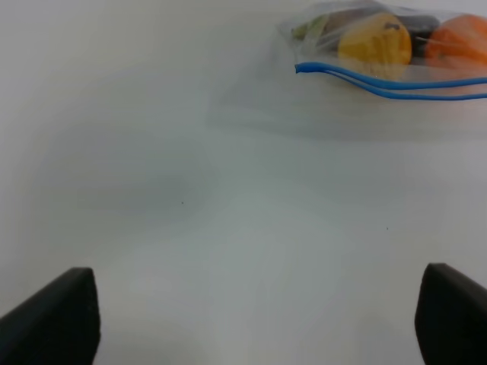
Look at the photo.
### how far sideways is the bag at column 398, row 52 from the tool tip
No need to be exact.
15 cm to the right

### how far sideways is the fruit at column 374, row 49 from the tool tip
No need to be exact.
13 cm to the right

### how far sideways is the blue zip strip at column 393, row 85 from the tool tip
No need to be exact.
15 cm to the right

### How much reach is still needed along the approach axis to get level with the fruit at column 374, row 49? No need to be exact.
About 40 cm

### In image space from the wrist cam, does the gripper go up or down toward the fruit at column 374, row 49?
Up

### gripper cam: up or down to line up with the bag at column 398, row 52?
Up

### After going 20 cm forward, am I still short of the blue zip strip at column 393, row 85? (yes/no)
Yes

